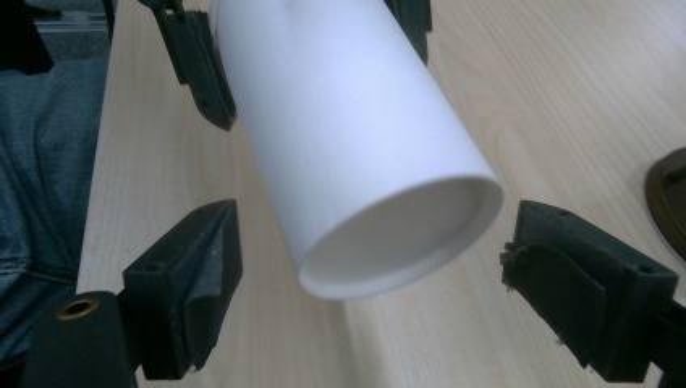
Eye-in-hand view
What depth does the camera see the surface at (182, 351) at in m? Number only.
0.063
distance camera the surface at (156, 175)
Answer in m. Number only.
0.193
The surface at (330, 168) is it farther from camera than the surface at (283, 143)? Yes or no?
no
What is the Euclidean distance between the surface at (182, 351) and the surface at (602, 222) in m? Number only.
0.243
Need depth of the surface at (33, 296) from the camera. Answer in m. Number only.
0.227
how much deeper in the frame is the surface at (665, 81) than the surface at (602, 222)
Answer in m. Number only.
0.079
